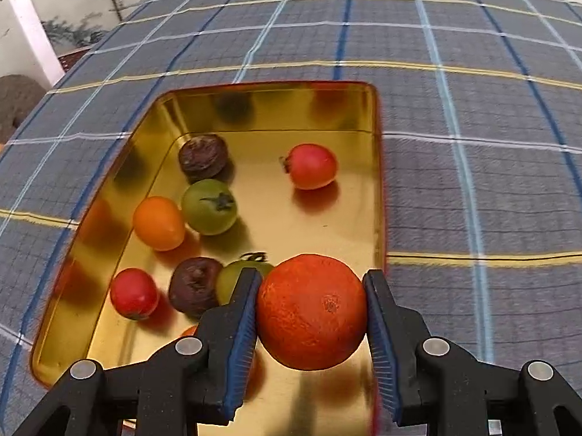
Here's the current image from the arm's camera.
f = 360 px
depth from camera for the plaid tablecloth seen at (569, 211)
I'd estimate 21.1 centimetres.
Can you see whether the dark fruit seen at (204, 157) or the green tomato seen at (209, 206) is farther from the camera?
That would be the dark fruit.
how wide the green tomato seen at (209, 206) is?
Approximately 3.4 centimetres.
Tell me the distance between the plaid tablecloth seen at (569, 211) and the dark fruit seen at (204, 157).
Approximately 27.2 centimetres.
